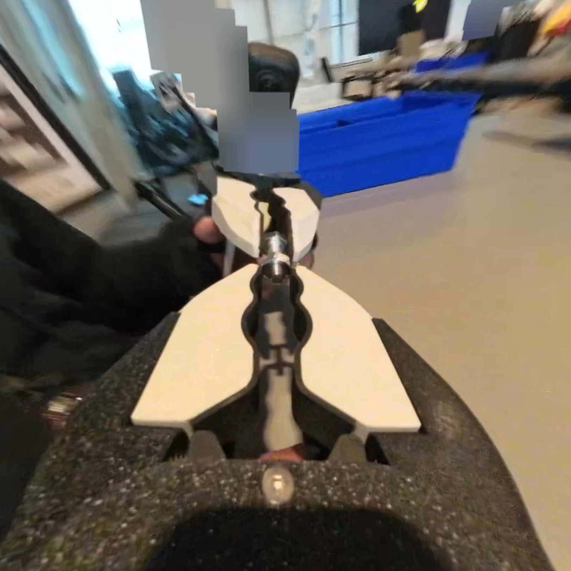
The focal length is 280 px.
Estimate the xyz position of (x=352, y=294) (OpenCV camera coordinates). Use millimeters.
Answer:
(63, 9, 274)

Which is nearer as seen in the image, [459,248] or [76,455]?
[76,455]

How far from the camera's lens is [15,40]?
2.11m

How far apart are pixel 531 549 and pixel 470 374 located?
16.9cm

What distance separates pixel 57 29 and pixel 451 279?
4.20m

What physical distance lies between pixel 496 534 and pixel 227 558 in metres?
0.04

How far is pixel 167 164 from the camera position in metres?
3.73

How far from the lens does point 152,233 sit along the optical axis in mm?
2513

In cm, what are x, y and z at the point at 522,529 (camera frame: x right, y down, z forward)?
(3.9, 4.1, 4.9)

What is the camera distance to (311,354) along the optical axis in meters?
0.08

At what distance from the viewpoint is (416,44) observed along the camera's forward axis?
9.806ft

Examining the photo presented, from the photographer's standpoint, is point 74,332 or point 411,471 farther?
point 74,332

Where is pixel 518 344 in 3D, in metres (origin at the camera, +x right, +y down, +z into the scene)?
(0.163, 0.041, 0.205)

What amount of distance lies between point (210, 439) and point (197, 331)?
0.03 metres

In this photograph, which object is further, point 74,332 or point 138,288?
point 138,288

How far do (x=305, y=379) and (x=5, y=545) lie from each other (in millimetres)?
59

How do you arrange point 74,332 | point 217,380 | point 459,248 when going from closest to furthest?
point 217,380 < point 74,332 < point 459,248

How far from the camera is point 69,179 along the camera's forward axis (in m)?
0.57

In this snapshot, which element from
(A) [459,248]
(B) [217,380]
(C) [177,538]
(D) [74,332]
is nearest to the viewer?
(C) [177,538]

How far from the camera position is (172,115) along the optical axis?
3317mm

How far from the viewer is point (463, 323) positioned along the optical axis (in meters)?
0.23

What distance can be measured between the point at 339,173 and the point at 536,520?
16.72 inches

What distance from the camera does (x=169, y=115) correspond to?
3288 mm
